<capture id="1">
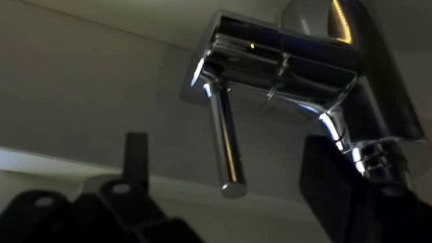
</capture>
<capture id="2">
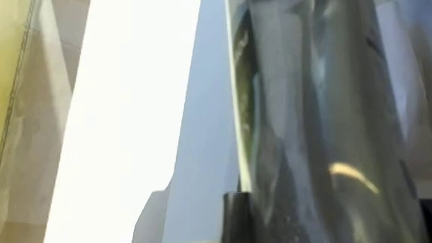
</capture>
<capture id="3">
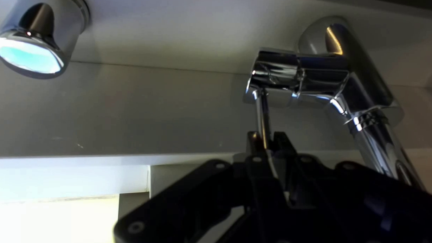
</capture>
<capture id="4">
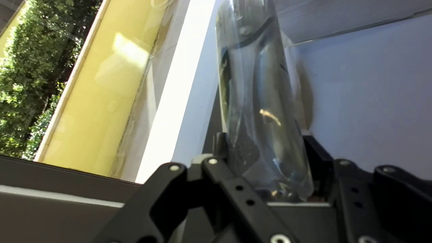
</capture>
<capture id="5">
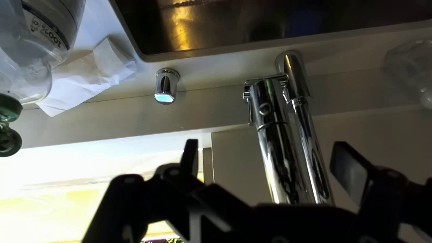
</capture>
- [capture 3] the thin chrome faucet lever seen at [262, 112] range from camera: 19cm
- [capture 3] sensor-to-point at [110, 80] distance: 25cm
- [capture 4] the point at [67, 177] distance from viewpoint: 40cm
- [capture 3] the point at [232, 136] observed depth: 25cm
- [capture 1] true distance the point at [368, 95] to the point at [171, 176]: 11cm
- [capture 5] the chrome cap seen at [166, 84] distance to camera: 48cm
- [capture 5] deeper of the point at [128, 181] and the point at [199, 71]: the point at [199, 71]
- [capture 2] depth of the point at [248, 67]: 18cm
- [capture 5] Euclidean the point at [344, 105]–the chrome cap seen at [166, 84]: 36cm
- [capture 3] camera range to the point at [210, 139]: 24cm
